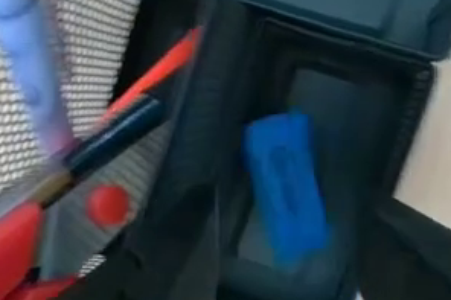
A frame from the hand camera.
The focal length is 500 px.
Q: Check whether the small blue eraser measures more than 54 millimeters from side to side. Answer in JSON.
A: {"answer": false}
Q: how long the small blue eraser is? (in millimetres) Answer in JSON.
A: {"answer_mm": 52}
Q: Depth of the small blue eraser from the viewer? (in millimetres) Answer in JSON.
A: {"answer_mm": 175}
